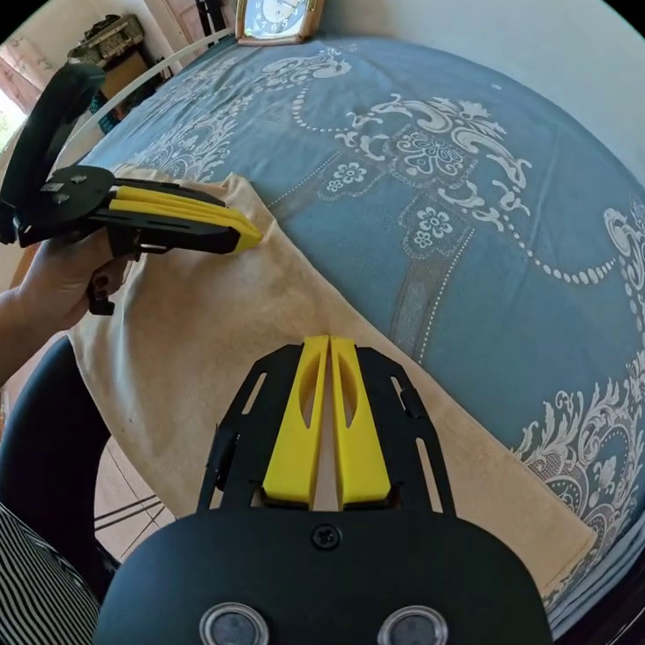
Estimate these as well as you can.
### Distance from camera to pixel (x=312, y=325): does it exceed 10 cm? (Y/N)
Y

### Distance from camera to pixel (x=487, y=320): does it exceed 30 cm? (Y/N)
N

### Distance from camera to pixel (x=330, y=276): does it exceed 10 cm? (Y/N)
Y

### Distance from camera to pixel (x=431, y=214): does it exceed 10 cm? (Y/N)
Y

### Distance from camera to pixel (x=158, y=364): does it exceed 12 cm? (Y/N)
Y

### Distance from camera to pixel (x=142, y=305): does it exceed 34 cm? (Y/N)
N

